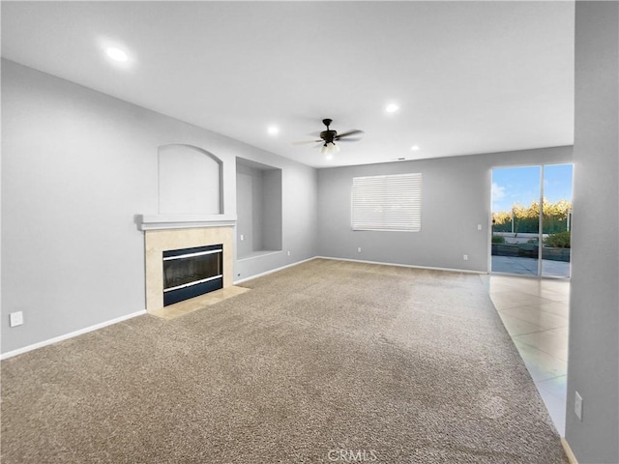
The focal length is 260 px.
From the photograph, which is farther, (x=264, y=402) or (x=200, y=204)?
(x=200, y=204)

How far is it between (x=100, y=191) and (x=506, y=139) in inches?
259

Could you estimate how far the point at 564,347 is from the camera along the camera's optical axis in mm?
2682

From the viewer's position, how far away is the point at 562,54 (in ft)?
7.58

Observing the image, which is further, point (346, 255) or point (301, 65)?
point (346, 255)

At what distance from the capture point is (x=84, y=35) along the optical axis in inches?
83.2

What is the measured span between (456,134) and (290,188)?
12.6 feet

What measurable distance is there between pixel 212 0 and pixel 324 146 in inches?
101

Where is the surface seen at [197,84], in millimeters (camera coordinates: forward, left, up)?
(2930, 1254, 1656)

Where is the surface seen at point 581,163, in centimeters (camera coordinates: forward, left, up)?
(135, -141, 35)

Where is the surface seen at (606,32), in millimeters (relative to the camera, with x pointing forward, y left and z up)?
(1146, -1307, 877)

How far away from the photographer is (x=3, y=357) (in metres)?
2.44

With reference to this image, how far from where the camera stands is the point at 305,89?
301 centimetres

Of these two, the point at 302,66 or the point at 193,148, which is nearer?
the point at 302,66

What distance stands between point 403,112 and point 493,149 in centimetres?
326

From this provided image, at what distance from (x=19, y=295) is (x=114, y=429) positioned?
1.91 metres

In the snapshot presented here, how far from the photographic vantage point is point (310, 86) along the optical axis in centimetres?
294

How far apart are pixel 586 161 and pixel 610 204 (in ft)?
1.03

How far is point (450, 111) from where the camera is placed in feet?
11.8

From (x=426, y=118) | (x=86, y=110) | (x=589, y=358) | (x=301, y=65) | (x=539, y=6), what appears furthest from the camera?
(x=426, y=118)

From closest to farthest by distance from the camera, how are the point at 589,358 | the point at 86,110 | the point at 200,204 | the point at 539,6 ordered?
the point at 589,358
the point at 539,6
the point at 86,110
the point at 200,204

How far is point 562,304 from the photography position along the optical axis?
405 cm

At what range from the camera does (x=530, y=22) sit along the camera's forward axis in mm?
1941
